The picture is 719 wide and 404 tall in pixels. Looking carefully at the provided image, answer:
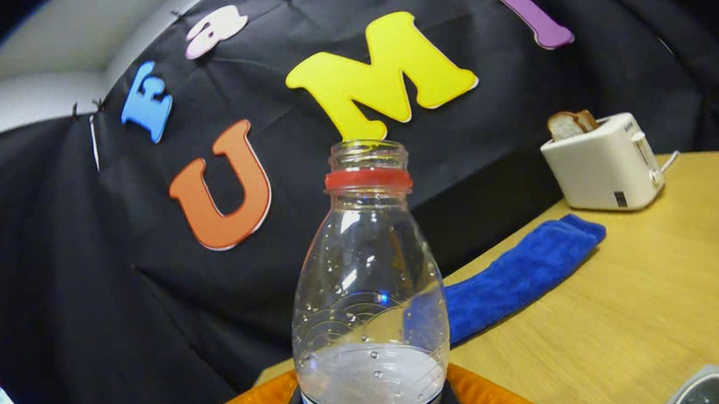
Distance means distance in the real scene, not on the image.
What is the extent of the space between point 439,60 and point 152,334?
1003 mm

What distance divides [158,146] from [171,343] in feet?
2.042

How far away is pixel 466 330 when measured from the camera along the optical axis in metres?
0.318

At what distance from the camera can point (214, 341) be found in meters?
0.623

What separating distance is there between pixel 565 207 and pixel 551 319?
1.116ft

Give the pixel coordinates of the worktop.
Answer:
(666, 295)

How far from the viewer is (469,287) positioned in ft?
1.306

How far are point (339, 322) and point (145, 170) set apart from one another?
0.871 meters

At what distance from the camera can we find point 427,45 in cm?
53.0

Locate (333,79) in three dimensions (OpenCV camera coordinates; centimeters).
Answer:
(-5.6, -30.0, 56.8)

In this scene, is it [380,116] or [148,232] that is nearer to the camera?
[380,116]

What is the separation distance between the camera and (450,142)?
526mm

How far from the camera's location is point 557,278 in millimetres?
311

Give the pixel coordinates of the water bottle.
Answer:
(371, 322)

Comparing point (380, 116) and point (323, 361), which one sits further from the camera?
point (380, 116)

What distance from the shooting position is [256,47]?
61.7 centimetres

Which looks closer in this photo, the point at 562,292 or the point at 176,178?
the point at 562,292

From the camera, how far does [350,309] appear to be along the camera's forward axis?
0.276 feet

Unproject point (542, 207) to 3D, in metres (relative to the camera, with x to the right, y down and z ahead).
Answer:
(0.383, 0.001, 0.521)
